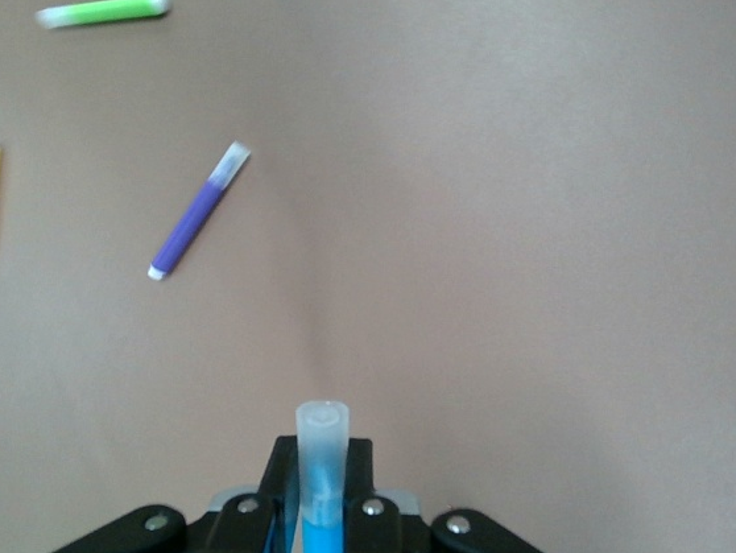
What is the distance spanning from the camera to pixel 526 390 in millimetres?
340

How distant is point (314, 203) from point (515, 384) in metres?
0.19

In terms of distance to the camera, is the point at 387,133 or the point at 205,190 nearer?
the point at 387,133

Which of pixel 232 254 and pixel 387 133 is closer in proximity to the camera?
pixel 387 133

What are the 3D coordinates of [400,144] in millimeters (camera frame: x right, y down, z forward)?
(23, -94, 365)

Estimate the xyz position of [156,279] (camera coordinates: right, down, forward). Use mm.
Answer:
(-181, 2, 433)

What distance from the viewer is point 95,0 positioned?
44.6cm

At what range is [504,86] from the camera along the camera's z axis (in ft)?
1.12

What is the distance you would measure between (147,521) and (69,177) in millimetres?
445

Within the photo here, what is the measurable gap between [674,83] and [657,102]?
0.01 metres

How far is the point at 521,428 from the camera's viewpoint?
0.34m

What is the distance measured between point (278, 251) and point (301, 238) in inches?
0.85

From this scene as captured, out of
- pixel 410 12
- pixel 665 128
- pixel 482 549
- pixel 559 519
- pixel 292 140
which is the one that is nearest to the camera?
pixel 482 549

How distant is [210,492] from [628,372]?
1.096 ft

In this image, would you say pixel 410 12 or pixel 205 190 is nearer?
pixel 410 12

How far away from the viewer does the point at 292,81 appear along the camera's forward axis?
1.282 ft

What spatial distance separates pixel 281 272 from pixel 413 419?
14.8 centimetres

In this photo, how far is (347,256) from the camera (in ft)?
1.24

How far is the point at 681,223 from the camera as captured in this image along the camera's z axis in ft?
1.02

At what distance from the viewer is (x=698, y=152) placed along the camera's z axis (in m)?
0.31

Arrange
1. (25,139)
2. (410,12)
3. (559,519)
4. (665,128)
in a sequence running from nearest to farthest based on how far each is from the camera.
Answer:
(665,128), (559,519), (410,12), (25,139)

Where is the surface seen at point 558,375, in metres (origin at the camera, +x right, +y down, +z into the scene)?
(0.125, 0.065, 0.334)

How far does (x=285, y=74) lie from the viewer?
1.288 ft
